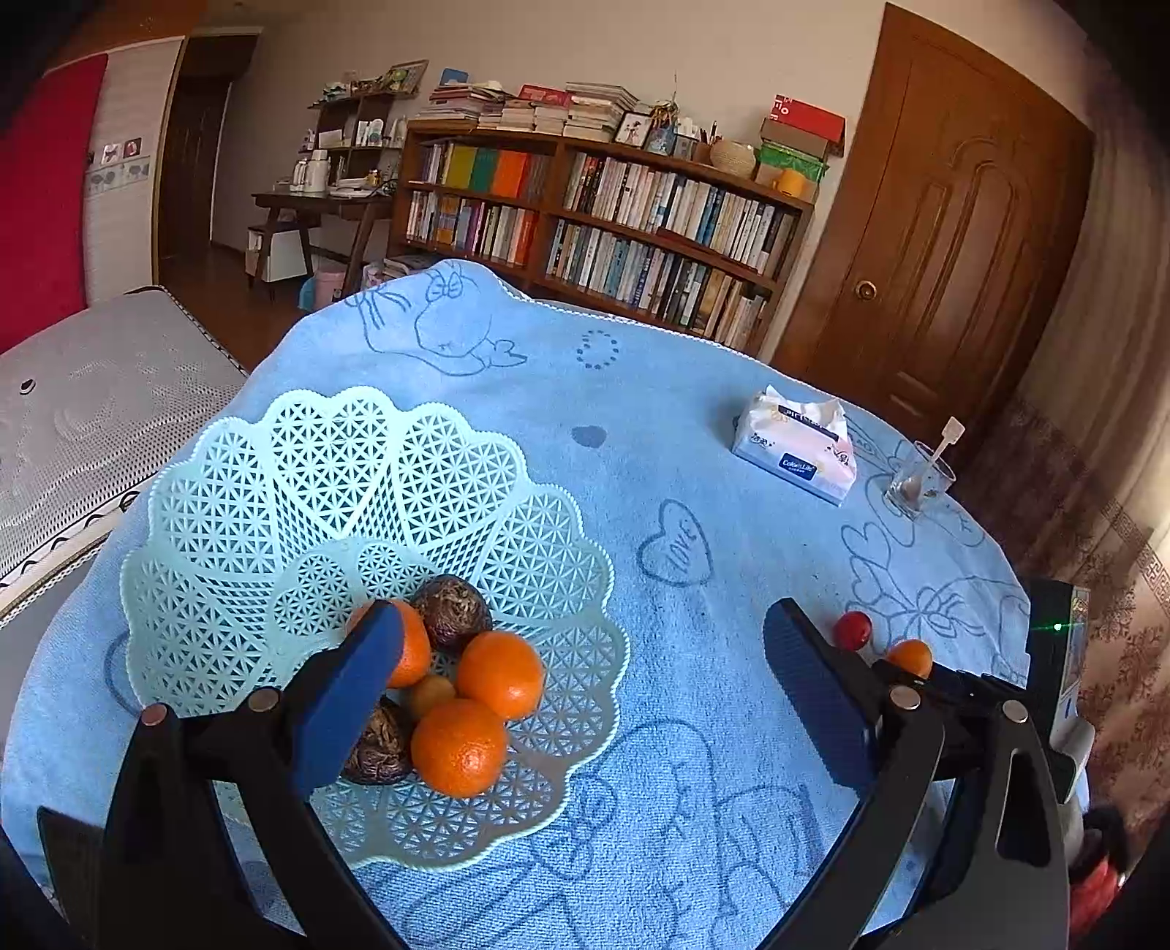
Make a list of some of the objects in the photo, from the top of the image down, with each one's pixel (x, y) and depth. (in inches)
red box: [536, 93]; 44.0 in
white thermos: [316, 175]; 64.7 in
wooden desk: [308, 209]; 63.7 in
wooden bookshelf: [531, 278]; 58.8 in
tissue pack: [809, 446]; 15.3 in
clear glass cup: [915, 485]; 16.6 in
light blue plastic basket: [259, 551]; 6.8 in
dark brown dried fruit: [452, 611]; 7.5 in
red fruit: [853, 630]; 10.1 in
orange fruit: [914, 656]; 8.9 in
orange fruit: [414, 663]; 6.3 in
orange fruit: [500, 670]; 6.6 in
orange fruit: [433, 690]; 6.5 in
orange fruit: [458, 748]; 5.1 in
dark brown dried fruit: [380, 755]; 5.2 in

